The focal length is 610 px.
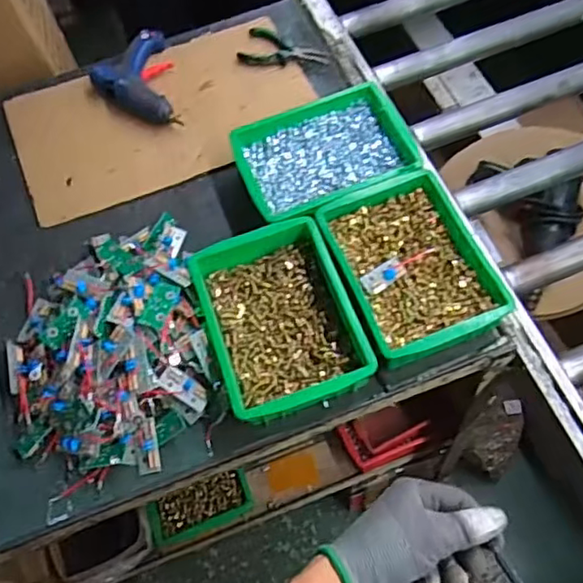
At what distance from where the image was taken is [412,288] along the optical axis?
2.634 feet

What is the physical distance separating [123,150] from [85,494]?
0.525 m

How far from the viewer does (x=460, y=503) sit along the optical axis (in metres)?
0.483

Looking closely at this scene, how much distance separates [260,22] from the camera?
41.58 inches

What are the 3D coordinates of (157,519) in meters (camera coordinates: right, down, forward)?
(-0.233, 0.397, 1.060)

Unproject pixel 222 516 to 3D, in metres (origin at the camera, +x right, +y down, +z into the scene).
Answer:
(-0.122, 0.395, 1.071)

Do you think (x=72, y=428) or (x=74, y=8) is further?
(x=74, y=8)

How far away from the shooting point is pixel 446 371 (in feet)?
2.595

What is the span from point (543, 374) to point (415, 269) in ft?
0.695

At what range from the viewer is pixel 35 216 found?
93.7 centimetres

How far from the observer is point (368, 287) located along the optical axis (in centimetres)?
79.3

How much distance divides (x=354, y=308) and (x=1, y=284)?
1.712 ft

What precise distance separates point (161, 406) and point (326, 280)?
27.0cm

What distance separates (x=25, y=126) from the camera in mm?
1007

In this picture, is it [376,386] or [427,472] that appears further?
[427,472]

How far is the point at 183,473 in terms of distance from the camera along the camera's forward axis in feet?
2.464

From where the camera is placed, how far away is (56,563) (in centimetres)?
98.9

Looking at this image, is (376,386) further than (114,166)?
No

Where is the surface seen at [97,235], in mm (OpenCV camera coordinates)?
(-291, -85, 913)

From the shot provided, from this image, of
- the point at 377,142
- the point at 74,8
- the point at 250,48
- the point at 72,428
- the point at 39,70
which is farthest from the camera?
the point at 74,8

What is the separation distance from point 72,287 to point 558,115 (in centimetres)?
113.4

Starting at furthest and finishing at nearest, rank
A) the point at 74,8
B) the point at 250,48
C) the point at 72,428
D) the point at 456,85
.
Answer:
the point at 74,8 > the point at 456,85 > the point at 250,48 > the point at 72,428

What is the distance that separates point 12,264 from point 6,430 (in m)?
0.254
